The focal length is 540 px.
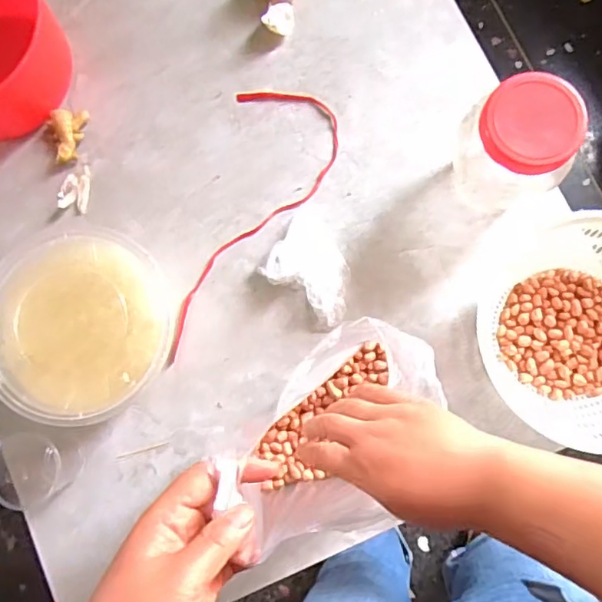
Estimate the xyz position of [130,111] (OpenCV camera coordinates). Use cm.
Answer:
(-20.0, -22.2, 64.0)

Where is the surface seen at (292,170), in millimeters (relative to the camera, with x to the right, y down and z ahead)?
(-9, -148, 620)

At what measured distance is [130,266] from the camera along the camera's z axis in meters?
0.518

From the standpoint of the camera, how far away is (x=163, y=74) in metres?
0.644

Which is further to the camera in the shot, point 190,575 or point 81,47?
point 81,47

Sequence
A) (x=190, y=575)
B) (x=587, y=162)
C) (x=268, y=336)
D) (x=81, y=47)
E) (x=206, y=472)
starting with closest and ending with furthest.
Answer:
1. (x=190, y=575)
2. (x=206, y=472)
3. (x=268, y=336)
4. (x=81, y=47)
5. (x=587, y=162)

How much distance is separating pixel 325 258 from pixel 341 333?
6.95 inches

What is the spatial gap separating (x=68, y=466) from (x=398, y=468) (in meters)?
0.384

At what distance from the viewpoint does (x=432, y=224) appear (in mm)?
604

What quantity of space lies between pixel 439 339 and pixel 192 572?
1.283 feet

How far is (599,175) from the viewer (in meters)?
1.184

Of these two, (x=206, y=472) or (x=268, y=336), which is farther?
(x=268, y=336)

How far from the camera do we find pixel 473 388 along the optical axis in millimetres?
575

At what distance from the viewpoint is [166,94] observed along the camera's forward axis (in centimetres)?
63.9

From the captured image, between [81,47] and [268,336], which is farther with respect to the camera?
[81,47]

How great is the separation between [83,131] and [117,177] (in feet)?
0.226

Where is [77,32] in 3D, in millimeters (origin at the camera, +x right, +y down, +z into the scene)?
(-270, -325, 658)

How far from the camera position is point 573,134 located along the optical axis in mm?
465

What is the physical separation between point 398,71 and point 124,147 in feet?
1.079

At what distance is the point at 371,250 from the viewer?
0.603m

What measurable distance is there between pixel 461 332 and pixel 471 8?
3.147 ft

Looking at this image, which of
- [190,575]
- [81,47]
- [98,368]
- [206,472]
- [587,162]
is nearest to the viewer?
[190,575]

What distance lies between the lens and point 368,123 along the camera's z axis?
62.3 centimetres
